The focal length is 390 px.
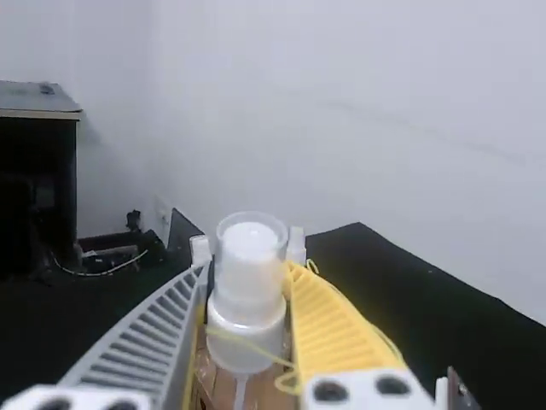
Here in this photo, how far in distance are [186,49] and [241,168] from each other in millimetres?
461

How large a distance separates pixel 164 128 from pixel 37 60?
0.54 meters

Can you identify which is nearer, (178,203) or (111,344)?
(111,344)

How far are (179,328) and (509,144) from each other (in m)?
0.62

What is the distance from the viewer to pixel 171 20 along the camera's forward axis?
130.0 centimetres

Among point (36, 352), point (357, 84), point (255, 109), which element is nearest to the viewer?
point (36, 352)

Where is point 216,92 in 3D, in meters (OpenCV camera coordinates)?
(-0.139, -0.317, 1.157)

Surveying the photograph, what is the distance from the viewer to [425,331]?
51.8cm

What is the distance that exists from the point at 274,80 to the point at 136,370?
3.068ft

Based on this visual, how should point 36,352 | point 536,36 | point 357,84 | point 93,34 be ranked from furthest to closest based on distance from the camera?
point 93,34
point 357,84
point 536,36
point 36,352

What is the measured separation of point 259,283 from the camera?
0.356ft

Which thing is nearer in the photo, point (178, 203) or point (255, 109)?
point (255, 109)

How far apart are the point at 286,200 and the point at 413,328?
1.645 ft

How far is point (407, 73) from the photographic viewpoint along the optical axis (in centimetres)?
68.7

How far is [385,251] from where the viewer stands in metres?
0.71

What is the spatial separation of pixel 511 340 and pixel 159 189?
1299 millimetres

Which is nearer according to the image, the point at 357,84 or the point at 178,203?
the point at 357,84

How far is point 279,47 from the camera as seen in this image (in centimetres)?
92.7

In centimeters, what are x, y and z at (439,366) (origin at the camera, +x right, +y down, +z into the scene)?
(21.1, 19.9, 46.3)

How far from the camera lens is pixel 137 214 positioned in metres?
1.76

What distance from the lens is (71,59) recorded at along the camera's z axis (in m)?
1.47

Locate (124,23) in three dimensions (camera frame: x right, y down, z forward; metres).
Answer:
(-0.513, -0.648, 1.439)

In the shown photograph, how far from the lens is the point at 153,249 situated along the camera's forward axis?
166.1 cm
